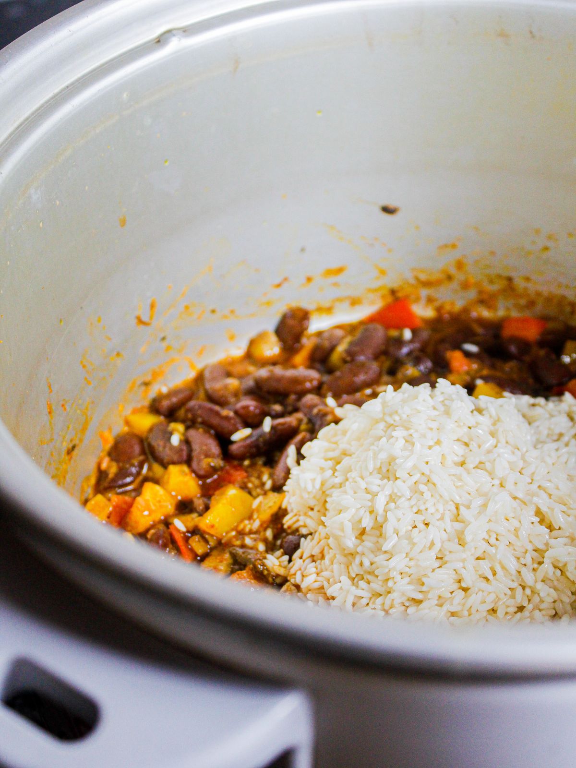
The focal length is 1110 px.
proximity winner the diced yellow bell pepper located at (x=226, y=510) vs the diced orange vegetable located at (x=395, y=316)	the diced yellow bell pepper
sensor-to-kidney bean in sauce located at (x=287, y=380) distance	10.2 inches
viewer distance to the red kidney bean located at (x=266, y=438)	9.7 inches
